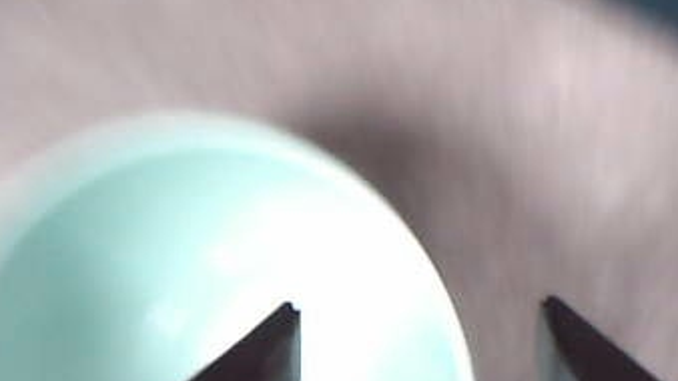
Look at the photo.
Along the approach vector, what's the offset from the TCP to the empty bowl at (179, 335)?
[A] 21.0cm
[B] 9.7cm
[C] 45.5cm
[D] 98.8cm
B

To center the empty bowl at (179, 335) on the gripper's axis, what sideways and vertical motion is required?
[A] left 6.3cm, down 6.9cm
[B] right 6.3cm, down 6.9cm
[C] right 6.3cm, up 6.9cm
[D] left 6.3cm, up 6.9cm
A

